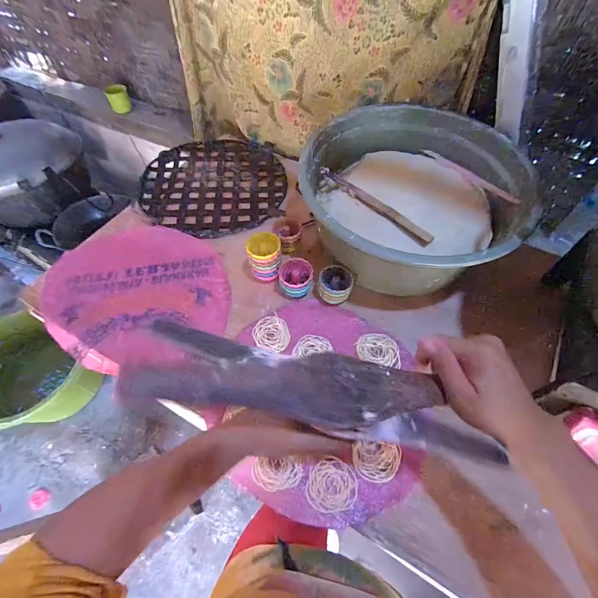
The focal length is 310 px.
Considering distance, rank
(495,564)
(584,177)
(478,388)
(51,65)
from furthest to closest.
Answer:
(51,65)
(584,177)
(495,564)
(478,388)

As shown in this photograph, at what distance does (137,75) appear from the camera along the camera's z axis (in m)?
1.101

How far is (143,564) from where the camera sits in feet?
3.534

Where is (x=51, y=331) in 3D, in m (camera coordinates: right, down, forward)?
(-0.442, 0.058, 0.553)

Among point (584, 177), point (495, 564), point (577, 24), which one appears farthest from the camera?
point (584, 177)

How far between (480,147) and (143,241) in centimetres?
72.1

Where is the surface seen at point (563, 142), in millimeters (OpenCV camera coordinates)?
(575, -341, 673)

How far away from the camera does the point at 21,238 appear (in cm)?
121.5

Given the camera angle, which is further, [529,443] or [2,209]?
[2,209]

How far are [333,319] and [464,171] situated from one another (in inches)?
15.72

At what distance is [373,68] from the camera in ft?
2.112

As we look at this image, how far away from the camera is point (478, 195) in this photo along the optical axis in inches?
22.83

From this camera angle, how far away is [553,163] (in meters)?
0.711

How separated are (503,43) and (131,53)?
1.128 m

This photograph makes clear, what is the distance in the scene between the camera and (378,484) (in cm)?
43.9

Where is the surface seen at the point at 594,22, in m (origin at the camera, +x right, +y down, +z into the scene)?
(0.507, -0.476, 0.531)

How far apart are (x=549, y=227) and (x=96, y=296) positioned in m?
1.042

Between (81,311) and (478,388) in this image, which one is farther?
(81,311)

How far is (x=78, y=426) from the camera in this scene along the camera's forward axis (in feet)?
4.444

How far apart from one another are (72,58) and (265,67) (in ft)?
3.353

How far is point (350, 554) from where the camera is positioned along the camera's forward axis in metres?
1.097

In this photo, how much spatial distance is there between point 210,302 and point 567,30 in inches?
32.01

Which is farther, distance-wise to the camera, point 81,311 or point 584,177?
point 584,177
